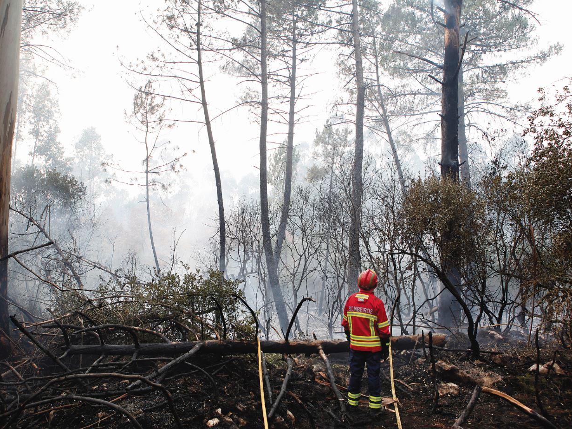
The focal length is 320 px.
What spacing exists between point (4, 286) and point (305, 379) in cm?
512

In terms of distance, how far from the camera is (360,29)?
14565 millimetres

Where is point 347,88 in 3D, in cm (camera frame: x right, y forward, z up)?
(294, 1559, 601)

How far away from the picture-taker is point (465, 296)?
8.21 m

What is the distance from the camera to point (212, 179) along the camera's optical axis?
67.6 metres

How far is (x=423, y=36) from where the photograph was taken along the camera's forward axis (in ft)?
61.9

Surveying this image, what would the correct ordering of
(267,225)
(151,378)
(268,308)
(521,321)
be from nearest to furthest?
(151,378), (521,321), (267,225), (268,308)

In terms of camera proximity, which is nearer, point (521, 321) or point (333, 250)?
point (521, 321)

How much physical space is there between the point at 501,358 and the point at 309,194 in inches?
454

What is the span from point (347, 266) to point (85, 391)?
35.1ft

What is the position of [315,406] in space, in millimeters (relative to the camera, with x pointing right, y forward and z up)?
(343, 3780, -2238)

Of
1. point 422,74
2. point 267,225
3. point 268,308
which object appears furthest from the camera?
point 422,74

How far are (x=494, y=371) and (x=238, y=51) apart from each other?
12.4 meters

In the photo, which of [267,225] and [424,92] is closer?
[267,225]

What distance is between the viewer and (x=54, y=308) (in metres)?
7.34

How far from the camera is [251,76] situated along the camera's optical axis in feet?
51.6

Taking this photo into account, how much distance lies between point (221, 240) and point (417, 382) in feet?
25.0

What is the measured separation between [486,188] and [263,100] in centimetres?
823

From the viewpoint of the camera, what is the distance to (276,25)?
587 inches

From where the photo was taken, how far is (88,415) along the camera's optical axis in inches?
116

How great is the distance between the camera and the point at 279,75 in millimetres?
13793

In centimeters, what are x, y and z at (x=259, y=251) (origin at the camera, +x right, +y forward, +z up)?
(-125, 1489, -172)

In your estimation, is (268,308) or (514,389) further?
(268,308)
